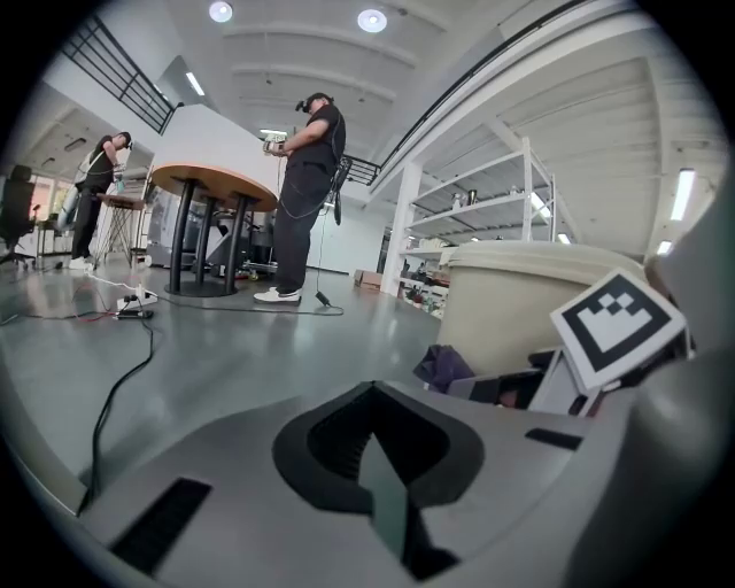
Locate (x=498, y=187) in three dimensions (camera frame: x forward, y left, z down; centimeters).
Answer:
(153.0, -149.9, -126.2)

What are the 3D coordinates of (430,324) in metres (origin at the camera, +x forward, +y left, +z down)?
(1.368, -0.498, 0.230)

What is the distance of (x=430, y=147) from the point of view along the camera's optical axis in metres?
2.087

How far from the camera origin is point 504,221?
151.4 centimetres

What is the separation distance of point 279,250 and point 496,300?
45.40 inches

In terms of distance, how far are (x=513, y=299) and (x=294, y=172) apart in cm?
128.0

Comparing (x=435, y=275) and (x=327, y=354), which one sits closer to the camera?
(x=327, y=354)

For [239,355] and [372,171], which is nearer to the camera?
[239,355]

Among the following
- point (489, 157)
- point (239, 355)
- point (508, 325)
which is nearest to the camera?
point (508, 325)

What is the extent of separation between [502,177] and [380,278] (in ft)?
7.608

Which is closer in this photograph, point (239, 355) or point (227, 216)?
point (239, 355)

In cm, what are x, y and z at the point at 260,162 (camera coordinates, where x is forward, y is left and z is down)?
(255.1, 213.7, -263.1)

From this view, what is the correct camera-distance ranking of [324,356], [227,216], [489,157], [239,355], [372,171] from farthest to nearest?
[372,171] → [489,157] → [227,216] → [324,356] → [239,355]

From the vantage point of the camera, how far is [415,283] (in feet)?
7.454

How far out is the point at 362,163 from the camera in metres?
4.707

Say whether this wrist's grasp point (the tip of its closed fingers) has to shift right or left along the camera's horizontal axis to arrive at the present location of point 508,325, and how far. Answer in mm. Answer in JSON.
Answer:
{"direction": "right", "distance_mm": 160}

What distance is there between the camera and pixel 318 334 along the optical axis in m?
0.772

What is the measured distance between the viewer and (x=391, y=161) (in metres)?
3.179

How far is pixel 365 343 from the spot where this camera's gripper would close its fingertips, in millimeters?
700

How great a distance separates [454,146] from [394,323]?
304.0 centimetres

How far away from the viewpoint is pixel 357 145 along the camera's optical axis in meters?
5.658

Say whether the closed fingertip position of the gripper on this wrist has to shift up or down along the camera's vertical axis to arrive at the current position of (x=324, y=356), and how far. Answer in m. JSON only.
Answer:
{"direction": "down", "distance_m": 0.163}

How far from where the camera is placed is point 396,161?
9.878 feet

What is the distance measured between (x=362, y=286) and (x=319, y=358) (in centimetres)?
250.4

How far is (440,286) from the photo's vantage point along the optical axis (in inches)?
74.28

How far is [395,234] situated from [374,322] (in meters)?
2.113

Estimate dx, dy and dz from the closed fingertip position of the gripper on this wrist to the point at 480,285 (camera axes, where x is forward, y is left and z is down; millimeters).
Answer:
(92, -136, -68)
